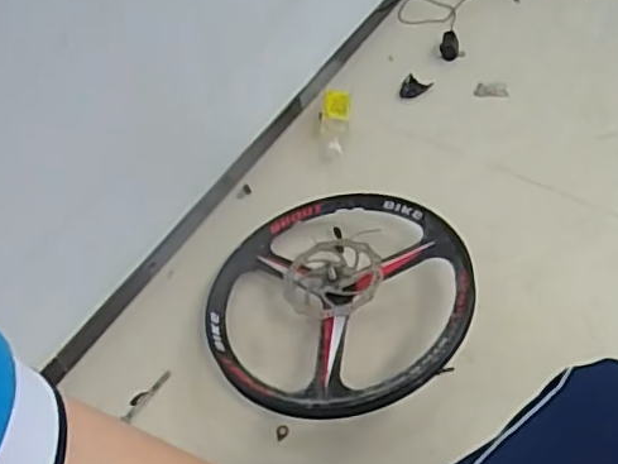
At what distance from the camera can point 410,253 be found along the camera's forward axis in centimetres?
111.2

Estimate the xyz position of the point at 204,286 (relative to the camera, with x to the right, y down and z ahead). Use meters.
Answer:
(-0.175, 0.091, 1.209)

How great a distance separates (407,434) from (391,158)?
511 millimetres

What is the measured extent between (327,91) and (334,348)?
0.626m

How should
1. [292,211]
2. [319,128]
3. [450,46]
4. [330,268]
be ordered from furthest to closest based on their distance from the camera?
[450,46] > [319,128] > [292,211] > [330,268]

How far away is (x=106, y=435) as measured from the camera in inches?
10.44

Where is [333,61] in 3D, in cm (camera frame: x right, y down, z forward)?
(5.3, -37.5, 154.2)

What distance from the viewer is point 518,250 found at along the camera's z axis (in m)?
1.197

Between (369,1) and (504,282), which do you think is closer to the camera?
(504,282)

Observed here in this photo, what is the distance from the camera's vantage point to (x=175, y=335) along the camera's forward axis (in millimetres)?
1189

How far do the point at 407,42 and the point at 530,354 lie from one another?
2.515 feet

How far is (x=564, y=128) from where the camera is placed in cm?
137.9

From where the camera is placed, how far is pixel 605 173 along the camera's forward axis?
4.285ft

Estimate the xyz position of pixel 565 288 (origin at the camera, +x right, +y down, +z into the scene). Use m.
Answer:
(0.430, 0.095, 1.165)

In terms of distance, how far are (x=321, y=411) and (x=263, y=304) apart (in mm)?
262

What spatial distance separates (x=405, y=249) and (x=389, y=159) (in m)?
0.244

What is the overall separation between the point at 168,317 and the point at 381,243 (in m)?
0.376

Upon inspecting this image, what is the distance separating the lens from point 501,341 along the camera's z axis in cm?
112.1

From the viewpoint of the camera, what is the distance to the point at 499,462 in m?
0.499

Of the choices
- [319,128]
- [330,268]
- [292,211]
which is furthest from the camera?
[319,128]

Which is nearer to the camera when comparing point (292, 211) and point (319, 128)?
point (292, 211)

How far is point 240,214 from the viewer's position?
1298mm

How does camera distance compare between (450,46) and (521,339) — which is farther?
(450,46)
